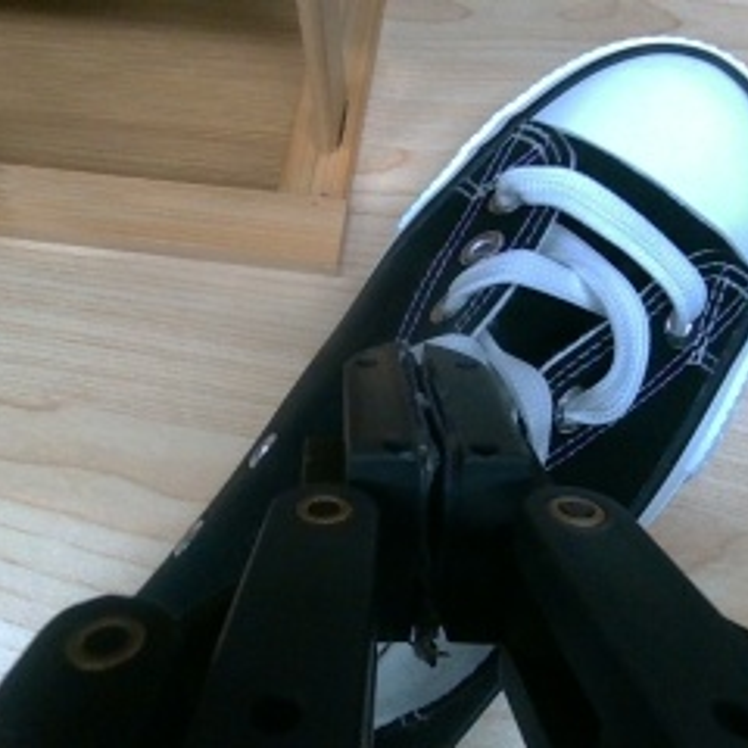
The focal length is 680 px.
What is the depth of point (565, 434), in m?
0.135
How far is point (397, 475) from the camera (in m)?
0.080
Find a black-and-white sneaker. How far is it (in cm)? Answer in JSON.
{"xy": [584, 263], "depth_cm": 13.5}
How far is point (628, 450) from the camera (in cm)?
14.1
